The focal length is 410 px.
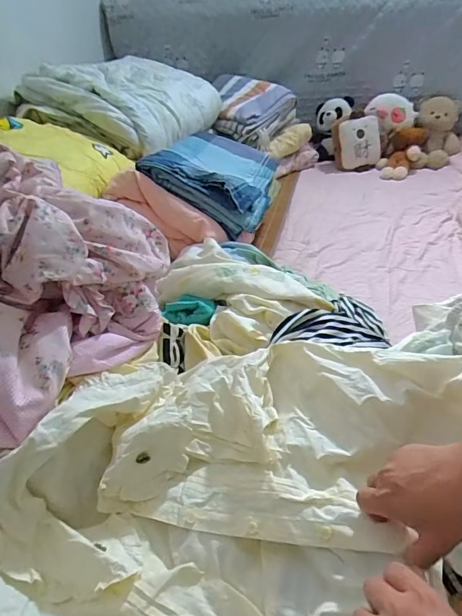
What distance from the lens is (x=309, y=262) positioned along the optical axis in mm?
1058

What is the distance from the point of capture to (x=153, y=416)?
535 millimetres

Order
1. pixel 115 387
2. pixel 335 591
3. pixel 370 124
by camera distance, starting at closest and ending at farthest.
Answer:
pixel 335 591, pixel 115 387, pixel 370 124

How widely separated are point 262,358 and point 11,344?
32.9 centimetres

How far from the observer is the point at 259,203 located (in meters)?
0.978

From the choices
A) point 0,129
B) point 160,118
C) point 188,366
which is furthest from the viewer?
point 160,118

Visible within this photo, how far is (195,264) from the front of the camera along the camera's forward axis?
0.807 m

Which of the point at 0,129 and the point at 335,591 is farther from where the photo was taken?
the point at 0,129

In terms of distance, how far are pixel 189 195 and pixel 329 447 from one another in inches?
24.17

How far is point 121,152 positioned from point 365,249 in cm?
69.2

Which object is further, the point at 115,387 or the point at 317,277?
the point at 317,277

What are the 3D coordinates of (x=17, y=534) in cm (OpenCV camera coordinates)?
(-23.7, 25.1, 45.8)

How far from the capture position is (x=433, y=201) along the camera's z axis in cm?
130.4

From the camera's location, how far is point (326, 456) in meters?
0.488

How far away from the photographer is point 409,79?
5.129 feet

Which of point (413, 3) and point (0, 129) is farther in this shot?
point (413, 3)

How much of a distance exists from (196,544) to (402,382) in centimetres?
30.2

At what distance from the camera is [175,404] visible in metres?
0.542

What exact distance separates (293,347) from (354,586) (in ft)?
0.956

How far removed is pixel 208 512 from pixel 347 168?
1433mm

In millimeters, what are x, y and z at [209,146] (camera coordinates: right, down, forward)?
(-57, -435, 1112)

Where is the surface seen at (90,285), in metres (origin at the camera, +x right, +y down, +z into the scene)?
(-0.189, -0.031, 0.556)

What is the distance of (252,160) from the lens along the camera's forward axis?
3.684 feet
